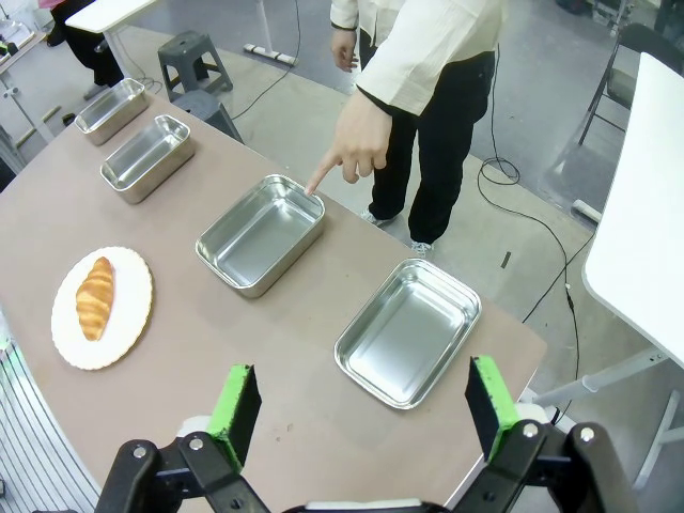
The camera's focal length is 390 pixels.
The spot at pixel [335, 429] has a depth from the camera of 468mm.
Of the spot at pixel [239, 228] and the spot at pixel [609, 31], the one in front from the camera's view is the spot at pixel [239, 228].
Of the two, the spot at pixel [162, 146] and the spot at pixel [642, 271], the farther is the spot at pixel [162, 146].
